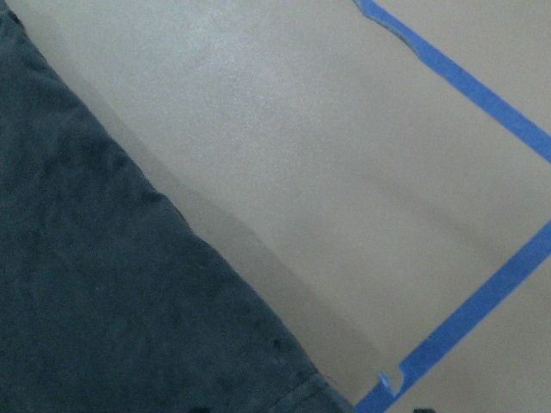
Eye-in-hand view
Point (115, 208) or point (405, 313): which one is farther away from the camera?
I'd go with point (115, 208).
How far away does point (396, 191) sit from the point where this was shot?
Estimated at 186 millimetres.
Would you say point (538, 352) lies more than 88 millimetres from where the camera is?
Yep.
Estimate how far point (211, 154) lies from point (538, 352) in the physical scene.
Straight line: 171 millimetres.
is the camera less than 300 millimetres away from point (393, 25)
Yep.
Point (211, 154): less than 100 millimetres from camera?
Nope.
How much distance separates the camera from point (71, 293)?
Approximately 198 millimetres.
